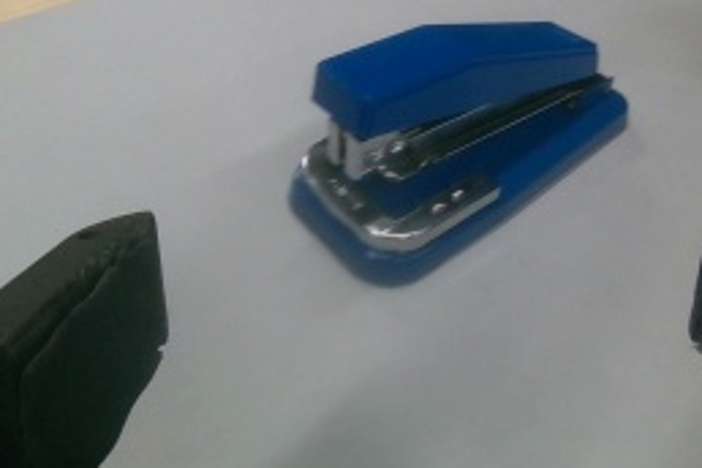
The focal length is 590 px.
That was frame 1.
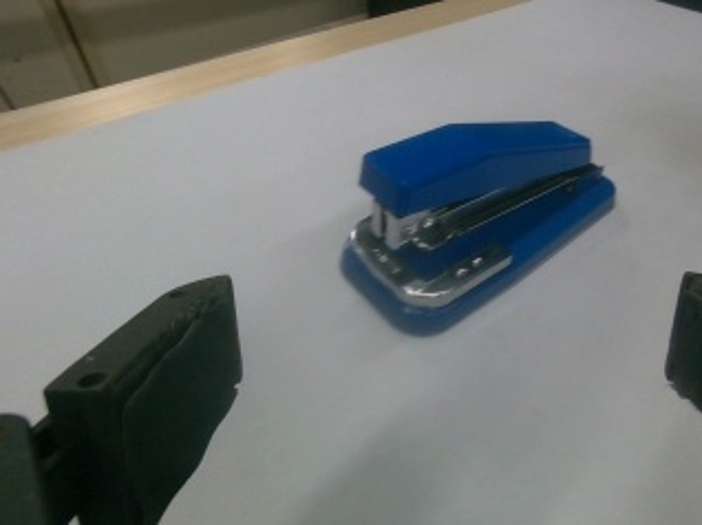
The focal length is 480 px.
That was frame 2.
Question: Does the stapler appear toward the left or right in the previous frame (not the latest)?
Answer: right

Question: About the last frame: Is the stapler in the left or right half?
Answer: right

